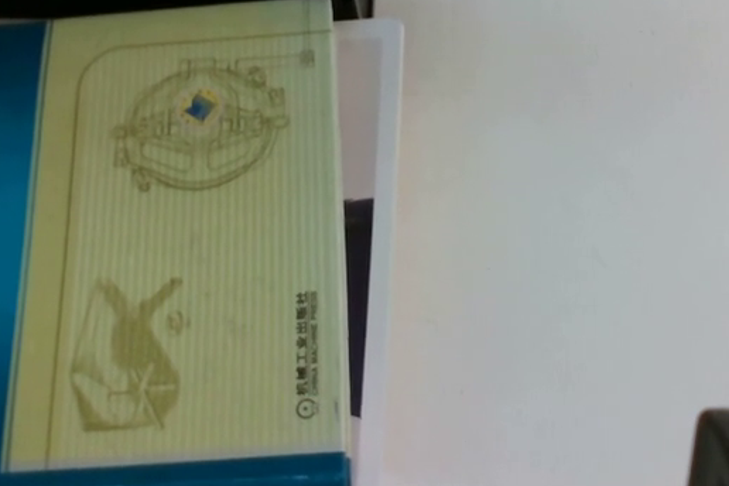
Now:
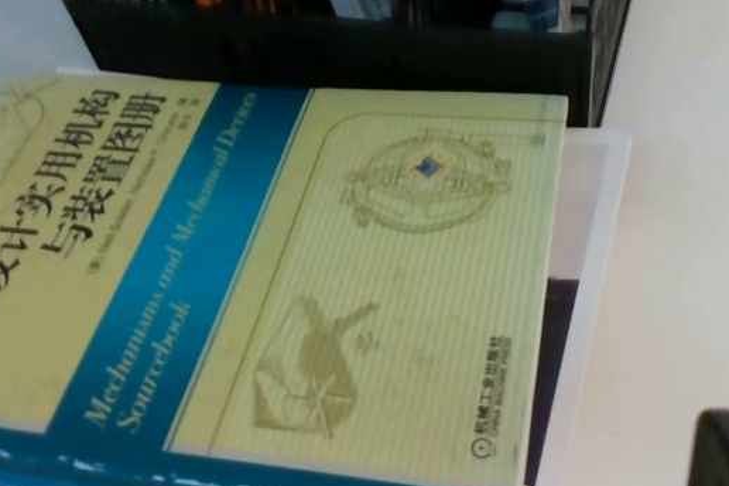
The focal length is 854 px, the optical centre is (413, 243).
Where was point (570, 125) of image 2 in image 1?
[339, 20]
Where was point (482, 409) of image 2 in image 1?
[300, 369]
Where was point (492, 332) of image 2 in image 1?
[297, 289]
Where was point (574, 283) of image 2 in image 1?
[369, 202]
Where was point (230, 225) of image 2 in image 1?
[1, 212]
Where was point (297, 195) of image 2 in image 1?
[65, 164]
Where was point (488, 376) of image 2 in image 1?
[300, 335]
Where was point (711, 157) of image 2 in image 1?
[486, 9]
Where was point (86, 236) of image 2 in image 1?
out of view
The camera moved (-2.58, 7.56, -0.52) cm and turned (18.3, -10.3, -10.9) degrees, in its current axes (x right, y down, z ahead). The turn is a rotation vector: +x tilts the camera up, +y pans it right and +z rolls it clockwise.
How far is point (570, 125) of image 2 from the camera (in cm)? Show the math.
Same point in image 1: (339, 20)
Lens distortion: small
Without the rotation = (339, 20) rotated by (-18.3, 10.3, 10.9) degrees = (510, 301)
Disparity in y = 301 − 125 = 176 px
Pixels from centre = 301 − 243 = 58 px
Depth = (focal length × move down − pixels from centre × move ahead) / disparity = (854 × 7.56 − 58 × (-0.52)) / 176 = (6456.24 − (-30.16)) / 176 = 6486.4 / 176 = 36.9 cm
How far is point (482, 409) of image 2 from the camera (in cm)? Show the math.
Same point in image 1: (300, 369)
Lens distortion: small
Without the rotation = (300, 369) rotated by (-18.3, 10.3, 10.9) degrees = (399, 656)
Disparity in y = 656 − 409 = 247 px
Pixels from centre = 656 − 243 = 413 px
Depth = (focal length × move down − pixels from centre × move ahead) / disparity = (854 × 7.56 − 413 × (-0.52)) / 247 = (6456.24 − (-214.76)) / 247 = 6671 / 247 = 27.0 cm
